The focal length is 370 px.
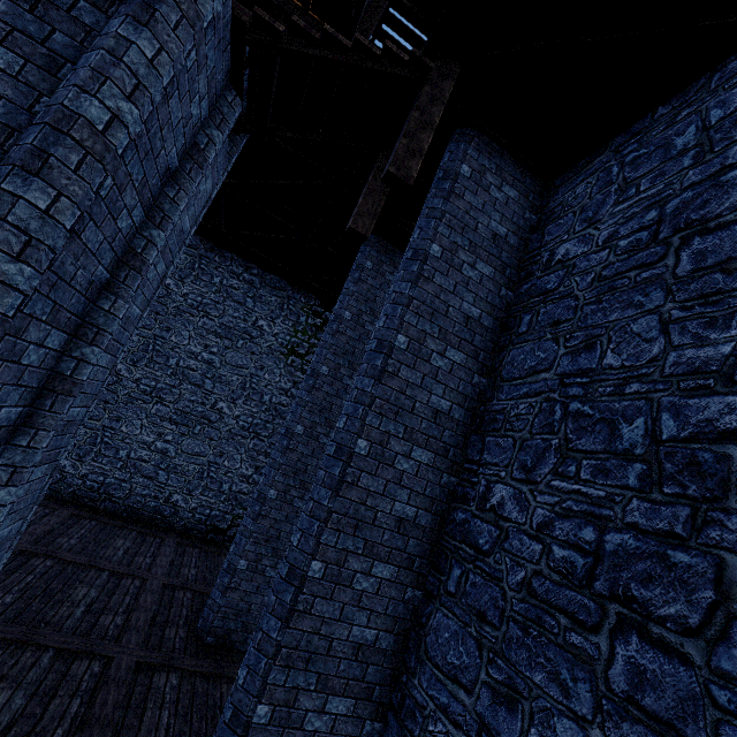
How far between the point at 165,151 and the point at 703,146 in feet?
18.4

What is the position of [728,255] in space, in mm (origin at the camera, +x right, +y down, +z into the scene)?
(3124, -985, 3199)

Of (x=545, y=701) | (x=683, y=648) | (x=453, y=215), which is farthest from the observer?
(x=453, y=215)

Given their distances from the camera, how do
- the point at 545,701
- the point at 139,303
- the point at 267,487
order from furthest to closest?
the point at 267,487 → the point at 139,303 → the point at 545,701

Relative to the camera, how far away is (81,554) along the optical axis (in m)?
8.80

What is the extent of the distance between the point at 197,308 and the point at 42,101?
11.4 m

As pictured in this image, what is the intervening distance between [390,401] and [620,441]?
8.27 ft

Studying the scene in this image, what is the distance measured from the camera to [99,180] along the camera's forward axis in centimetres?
290

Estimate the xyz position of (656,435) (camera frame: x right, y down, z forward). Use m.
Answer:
(2.42, 0.56, 3.09)

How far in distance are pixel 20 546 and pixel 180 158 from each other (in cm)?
924

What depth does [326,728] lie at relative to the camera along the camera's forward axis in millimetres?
4176

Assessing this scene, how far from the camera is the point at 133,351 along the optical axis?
12734 millimetres

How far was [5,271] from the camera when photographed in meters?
2.48

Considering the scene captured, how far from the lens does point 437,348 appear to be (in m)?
5.22

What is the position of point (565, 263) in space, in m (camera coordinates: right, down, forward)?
(2.71, -1.45, 5.06)

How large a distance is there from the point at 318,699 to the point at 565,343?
16.4 ft

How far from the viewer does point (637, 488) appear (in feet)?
10.0

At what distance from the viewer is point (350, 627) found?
14.4 ft

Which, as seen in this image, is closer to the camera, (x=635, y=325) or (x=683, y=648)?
(x=683, y=648)

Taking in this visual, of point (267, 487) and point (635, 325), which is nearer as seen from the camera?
point (635, 325)

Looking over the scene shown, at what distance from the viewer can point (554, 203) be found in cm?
595

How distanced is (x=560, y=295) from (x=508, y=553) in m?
3.26

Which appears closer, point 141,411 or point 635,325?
point 635,325
